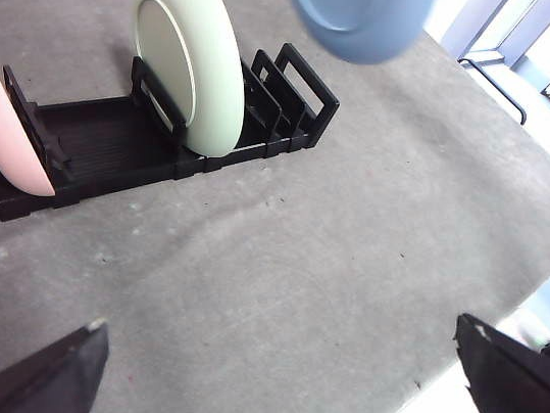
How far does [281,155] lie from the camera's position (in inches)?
23.81

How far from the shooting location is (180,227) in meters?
0.475

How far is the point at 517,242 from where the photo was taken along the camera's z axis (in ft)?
2.256

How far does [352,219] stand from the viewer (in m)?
0.582

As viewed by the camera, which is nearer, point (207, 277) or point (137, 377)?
point (137, 377)

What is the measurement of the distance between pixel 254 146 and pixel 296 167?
0.230 feet

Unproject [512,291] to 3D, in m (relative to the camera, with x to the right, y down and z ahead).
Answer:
(0.318, 0.114, 0.615)

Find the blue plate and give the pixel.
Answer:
(363, 14)

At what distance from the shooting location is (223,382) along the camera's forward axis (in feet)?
1.292

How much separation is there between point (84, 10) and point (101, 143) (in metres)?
0.246

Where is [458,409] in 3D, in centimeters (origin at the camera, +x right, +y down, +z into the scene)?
(19.1, 21.1, 47.5)

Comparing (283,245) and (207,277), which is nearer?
(207,277)

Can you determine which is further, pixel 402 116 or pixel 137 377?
pixel 402 116

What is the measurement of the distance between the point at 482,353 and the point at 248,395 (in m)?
0.325

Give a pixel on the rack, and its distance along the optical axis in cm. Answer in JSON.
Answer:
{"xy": [102, 148], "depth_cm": 49.6}

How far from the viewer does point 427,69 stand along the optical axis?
0.925m

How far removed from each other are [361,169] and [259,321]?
30.0cm

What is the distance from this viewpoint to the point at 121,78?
0.582 m

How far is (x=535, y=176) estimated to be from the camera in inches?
32.71
